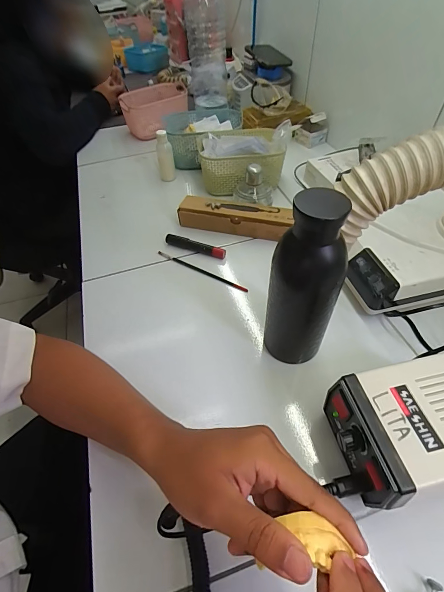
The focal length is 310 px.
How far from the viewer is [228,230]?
547mm

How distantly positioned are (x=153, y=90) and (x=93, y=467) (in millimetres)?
820

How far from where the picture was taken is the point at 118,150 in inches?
31.28

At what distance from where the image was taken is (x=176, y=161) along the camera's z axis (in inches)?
26.97

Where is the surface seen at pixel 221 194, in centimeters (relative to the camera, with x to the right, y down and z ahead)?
(-0.1, -20.1, 61.7)

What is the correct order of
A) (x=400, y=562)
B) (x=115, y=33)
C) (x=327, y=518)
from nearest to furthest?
(x=327, y=518), (x=400, y=562), (x=115, y=33)

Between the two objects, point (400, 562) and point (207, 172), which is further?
point (207, 172)

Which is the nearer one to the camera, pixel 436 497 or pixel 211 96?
pixel 436 497

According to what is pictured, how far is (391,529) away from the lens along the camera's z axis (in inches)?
11.11

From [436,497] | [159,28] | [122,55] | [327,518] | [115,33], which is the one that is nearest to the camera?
[327,518]

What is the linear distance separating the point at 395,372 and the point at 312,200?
0.565 feet

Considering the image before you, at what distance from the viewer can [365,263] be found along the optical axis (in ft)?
1.36

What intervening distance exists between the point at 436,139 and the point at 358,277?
17.3 cm

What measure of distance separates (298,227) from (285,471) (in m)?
0.18

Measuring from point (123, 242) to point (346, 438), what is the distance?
1.732 feet

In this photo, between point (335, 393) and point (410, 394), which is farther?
point (335, 393)

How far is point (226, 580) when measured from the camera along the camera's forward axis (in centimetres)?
26.4

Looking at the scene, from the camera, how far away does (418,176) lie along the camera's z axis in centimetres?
29.6

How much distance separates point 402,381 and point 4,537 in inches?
17.14

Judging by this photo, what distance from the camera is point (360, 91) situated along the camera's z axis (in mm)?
908

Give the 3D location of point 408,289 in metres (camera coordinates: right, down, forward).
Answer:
(0.231, -0.008, 0.386)

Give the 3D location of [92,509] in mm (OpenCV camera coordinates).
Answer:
(-125, 206, 303)

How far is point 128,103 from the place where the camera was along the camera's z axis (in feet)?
2.45
